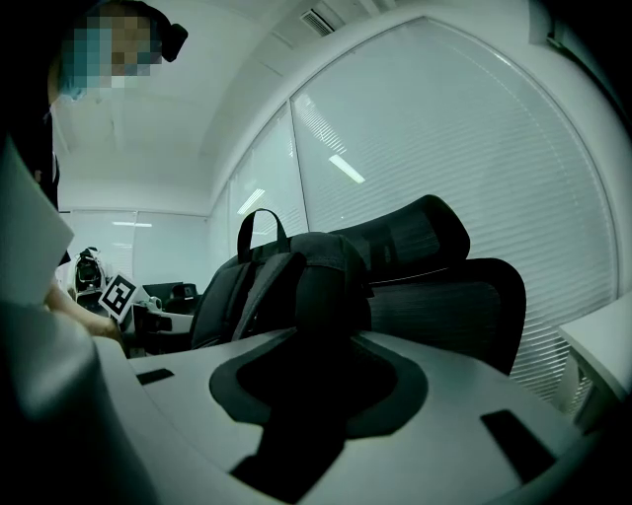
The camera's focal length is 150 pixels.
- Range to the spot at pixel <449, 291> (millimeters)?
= 208
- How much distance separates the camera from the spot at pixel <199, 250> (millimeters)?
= 2203
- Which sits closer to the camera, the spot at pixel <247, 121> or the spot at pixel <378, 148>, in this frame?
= spot at pixel <378, 148>
